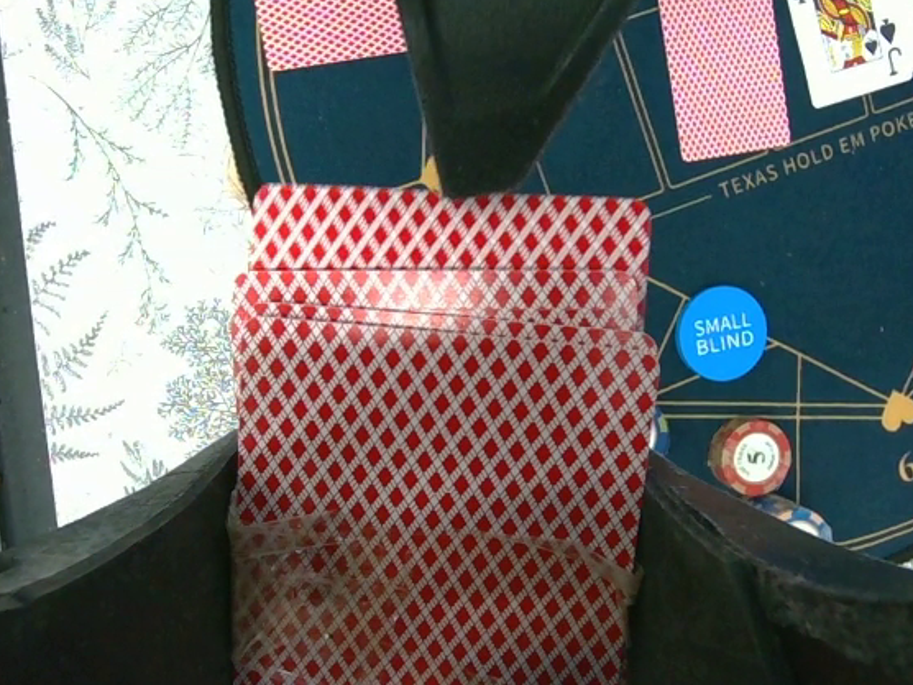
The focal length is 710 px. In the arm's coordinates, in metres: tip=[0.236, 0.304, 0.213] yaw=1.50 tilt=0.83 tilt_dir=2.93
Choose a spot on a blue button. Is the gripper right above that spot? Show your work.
Blue button: pixel (723, 327)
Where the gripper would land: (428, 435)
Offset right in the image ≈ 0.186 m
Offset up in the image ≈ 0.017 m
Image right, in the arm's axes = (cos(yaw), sin(yaw)) = (cos(1.50), sin(1.50)) = (0.071, 0.997)
Image up, in the arm's axes = (-sin(yaw), cos(yaw)) = (-0.997, 0.071)
Move = offset right × image right + offset up × image up = 0.186 × (0.071, 0.997) + 0.017 × (-0.997, 0.071) = (-0.004, 0.187) m
Goal = tip + move = (0.236, 0.304) + (-0.004, 0.187) = (0.232, 0.491) m
Distance to move = √((-0.004)² + 0.187²) = 0.187 m
Lined up (within 0.02 m)? 0.187 ≥ 0.02, so no
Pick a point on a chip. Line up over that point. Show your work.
Chip: pixel (751, 450)
Where the gripper would land: (428, 435)
Offset right in the image ≈ 0.200 m
Offset up in the image ≈ -0.047 m
Image right, in the arm's axes = (cos(yaw), sin(yaw)) = (cos(1.50), sin(1.50)) = (0.071, 0.997)
Image up, in the arm's axes = (-sin(yaw), cos(yaw)) = (-0.997, 0.071)
Move = offset right × image right + offset up × image up = 0.200 × (0.071, 0.997) + (-0.047) × (-0.997, 0.071) = (0.061, 0.196) m
Goal = tip + move = (0.236, 0.304) + (0.061, 0.196) = (0.297, 0.500) m
Distance to move = √(0.061² + 0.196²) = 0.205 m
Lined up to begin with (within 0.02 m)? 0.205 ≥ 0.02, so no
